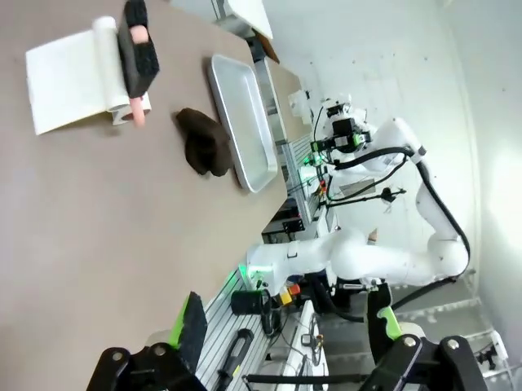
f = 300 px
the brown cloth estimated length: 4.8 inches
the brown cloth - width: 3.2 inches
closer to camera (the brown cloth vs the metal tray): the brown cloth
